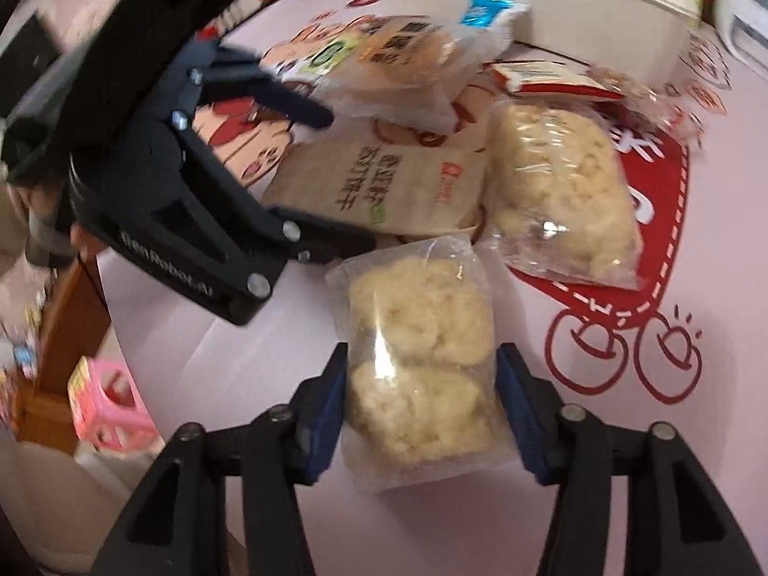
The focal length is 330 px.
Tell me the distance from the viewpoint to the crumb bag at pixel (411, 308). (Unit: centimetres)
10.8
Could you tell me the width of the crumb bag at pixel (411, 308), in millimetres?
48
